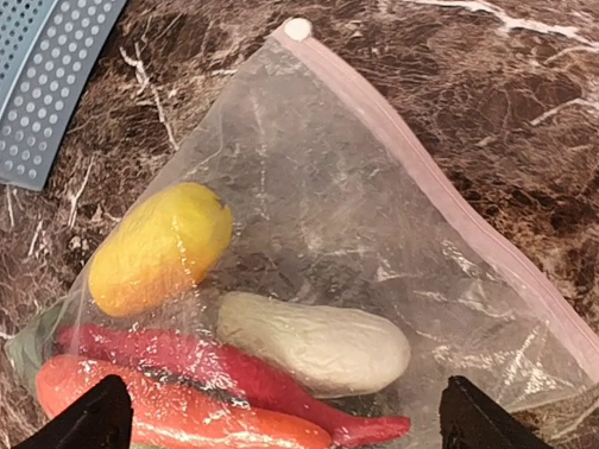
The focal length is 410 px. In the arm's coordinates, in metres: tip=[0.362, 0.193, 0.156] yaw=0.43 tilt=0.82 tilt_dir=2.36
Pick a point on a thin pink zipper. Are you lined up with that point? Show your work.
Thin pink zipper: pixel (593, 355)
Spot straight below the gripper: (352, 367)
Gap right in the picture: about 0.112 m
Gap up in the picture: about -0.006 m (as if seen from straight overhead; perspective puts the point's pixel above the landing spot)
Picture right, in the arm's axes = (cos(yaw), sin(yaw)) = (cos(0.43), sin(0.43)) = (0.909, 0.417)
Picture up, in the arm's axes = (-sin(yaw), cos(yaw)) = (-0.417, 0.909)
Move = gap right * picture right + gap up * picture up = 0.112 * (0.909, 0.417) + (-0.006) * (-0.417, 0.909) = (0.104, 0.041) m
New position = tip + move = (0.362, 0.193) + (0.104, 0.041) = (0.466, 0.234) m
Length of the move = sqrt(0.104^2 + 0.041^2) = 0.112 m
Lined up (within 0.02 m)? 0.112 >= 0.02, so no
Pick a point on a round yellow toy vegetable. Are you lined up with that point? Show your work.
Round yellow toy vegetable: pixel (162, 250)
Spot straight below the gripper: (352, 367)
Gap right in the picture: about -0.093 m
Gap up in the picture: about 0.057 m
Picture right, in the arm's axes = (cos(yaw), sin(yaw)) = (cos(0.43), sin(0.43)) = (0.909, 0.417)
Picture up, in the arm's axes = (-sin(yaw), cos(yaw)) = (-0.417, 0.909)
Move = gap right * picture right + gap up * picture up = -0.093 * (0.909, 0.417) + 0.057 * (-0.417, 0.909) = (-0.108, 0.013) m
New position = tip + move = (0.362, 0.193) + (-0.108, 0.013) = (0.254, 0.206) m
Length of the move = sqrt((-0.108)^2 + 0.013^2) = 0.109 m
Lined up (within 0.02 m)? 0.109 >= 0.02, so no
